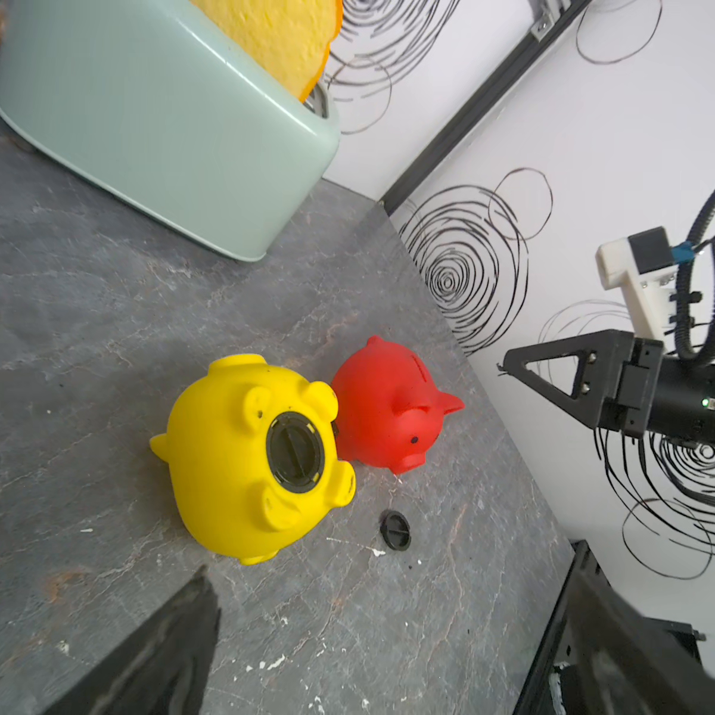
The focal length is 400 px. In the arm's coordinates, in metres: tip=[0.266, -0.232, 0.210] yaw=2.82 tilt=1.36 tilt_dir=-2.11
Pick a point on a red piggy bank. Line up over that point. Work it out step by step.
Red piggy bank: pixel (392, 403)
Spot straight below the gripper: (103, 698)
Gap right in the picture ≈ 0.115 m
Gap up in the picture ≈ 0.192 m
Picture right, in the arm's axes = (cos(yaw), sin(yaw)) = (cos(2.82), sin(2.82)) = (-0.949, 0.316)
Picture up, in the arm's axes = (-sin(yaw), cos(yaw)) = (-0.316, -0.949)
Move = gap right · picture right + gap up · picture up = 0.115 · (-0.949, 0.316) + 0.192 · (-0.316, -0.949) = (-0.170, -0.146) m
Goal = tip + move = (0.266, -0.232) + (-0.170, -0.146) = (0.096, -0.378) m
Distance to move = √((-0.170)² + (-0.146)²) = 0.224 m
Lined up before moving (within 0.02 m)? 0.224 ≥ 0.02, so no
